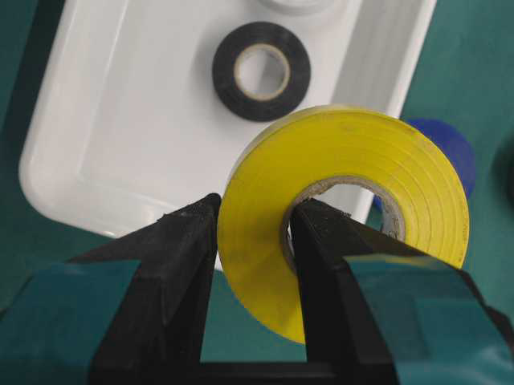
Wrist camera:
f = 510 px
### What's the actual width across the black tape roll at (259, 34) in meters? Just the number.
0.065

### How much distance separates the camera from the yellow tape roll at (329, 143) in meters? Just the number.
0.136

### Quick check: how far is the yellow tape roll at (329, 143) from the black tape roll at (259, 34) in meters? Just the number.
0.223

